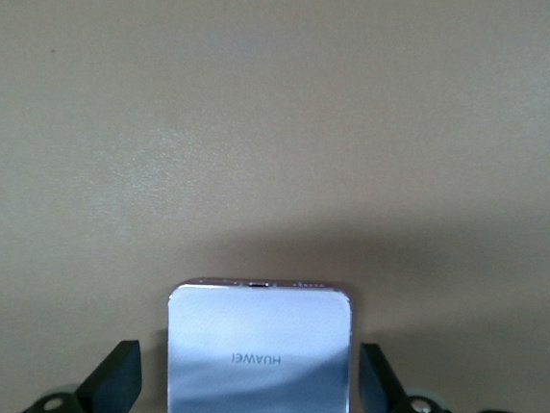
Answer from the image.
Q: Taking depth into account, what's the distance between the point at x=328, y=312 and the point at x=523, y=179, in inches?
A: ~4.1 in
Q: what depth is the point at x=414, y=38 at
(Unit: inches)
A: ~6.5 in
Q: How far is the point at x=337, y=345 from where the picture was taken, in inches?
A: ~5.9 in
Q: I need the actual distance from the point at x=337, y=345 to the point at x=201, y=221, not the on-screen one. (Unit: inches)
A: ~3.1 in
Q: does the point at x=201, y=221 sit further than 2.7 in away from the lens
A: yep
